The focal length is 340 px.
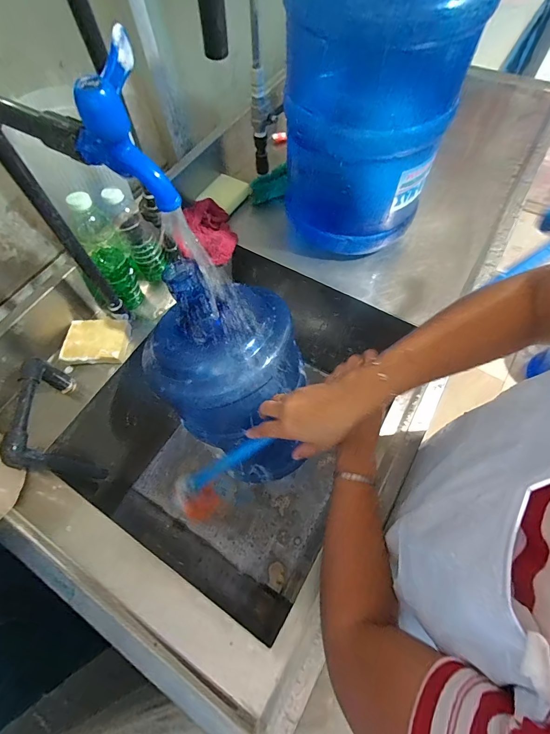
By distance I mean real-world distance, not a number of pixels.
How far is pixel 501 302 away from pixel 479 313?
0.02 m

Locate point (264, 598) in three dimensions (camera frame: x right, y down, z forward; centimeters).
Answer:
(-1.9, 44.7, 64.9)

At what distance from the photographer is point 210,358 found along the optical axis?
0.48 metres

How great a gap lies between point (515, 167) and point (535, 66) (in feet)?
4.29

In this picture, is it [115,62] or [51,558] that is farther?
[51,558]

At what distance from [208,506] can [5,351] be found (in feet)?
1.68

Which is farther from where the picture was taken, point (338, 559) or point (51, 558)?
point (51, 558)

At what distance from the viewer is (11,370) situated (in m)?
0.54

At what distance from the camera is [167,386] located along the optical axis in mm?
497

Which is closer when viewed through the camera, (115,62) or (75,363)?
(115,62)

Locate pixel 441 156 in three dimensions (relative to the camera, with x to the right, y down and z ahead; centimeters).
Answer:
(39.8, -50.3, 80.2)

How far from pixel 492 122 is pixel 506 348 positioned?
818 millimetres

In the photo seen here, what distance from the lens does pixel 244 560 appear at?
2.435 feet

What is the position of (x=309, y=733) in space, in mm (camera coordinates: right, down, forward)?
(48, 508, 465)

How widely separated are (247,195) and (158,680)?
2.669ft

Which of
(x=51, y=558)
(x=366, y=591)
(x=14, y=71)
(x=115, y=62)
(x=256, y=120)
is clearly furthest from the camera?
(x=256, y=120)

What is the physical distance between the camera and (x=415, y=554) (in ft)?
0.85

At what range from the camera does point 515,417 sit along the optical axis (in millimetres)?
270

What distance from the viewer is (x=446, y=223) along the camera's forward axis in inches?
27.75

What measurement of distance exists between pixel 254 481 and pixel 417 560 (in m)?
0.47

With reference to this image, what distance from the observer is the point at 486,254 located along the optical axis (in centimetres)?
65.5

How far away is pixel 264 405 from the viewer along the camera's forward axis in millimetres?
441

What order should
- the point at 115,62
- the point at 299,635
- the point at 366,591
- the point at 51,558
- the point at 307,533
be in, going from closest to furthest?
the point at 115,62
the point at 366,591
the point at 299,635
the point at 51,558
the point at 307,533
